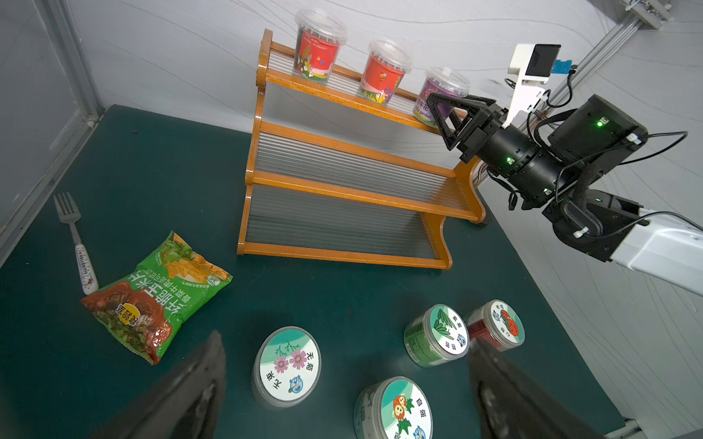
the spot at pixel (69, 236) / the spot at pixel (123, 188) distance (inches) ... 4.2
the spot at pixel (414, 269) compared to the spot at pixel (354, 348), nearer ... spot at pixel (354, 348)
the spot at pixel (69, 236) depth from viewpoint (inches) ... 15.0
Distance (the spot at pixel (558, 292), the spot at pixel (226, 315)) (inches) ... 34.3
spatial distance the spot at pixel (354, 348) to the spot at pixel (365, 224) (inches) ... 10.6
